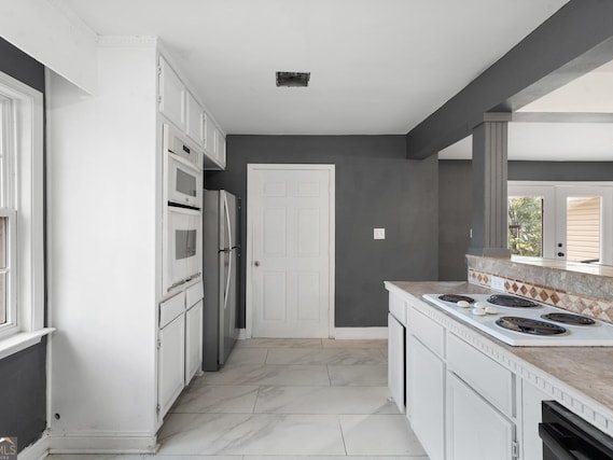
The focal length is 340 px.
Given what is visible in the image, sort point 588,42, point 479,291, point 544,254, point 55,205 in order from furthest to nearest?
point 544,254 > point 479,291 > point 55,205 > point 588,42

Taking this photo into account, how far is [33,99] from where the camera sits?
1.79 m

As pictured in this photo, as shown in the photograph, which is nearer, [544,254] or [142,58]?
[142,58]

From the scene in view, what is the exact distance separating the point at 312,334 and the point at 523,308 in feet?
8.56

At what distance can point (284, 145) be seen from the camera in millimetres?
3981

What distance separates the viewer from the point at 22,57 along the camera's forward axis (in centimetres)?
170

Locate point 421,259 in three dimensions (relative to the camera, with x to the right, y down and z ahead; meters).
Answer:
(1.34, 0.34, 4.06)

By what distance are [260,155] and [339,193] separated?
1.03m

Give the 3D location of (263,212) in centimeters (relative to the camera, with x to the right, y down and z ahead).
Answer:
(-51, -20, 398)

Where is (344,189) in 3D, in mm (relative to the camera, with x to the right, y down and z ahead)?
(434, -478, 4017)

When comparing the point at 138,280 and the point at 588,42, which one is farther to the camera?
the point at 138,280

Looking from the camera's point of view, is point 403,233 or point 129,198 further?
point 403,233

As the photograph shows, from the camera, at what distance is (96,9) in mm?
1649

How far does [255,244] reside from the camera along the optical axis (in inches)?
156

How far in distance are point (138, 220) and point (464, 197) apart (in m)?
4.52

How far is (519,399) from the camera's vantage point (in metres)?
1.10

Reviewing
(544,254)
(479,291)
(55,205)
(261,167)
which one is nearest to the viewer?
(55,205)

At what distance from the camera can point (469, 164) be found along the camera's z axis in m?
5.07

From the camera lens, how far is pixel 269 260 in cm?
400

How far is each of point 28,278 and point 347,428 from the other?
2.08 m

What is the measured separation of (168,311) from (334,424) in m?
1.31

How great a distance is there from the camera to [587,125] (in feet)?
11.6

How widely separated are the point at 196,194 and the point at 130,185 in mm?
807
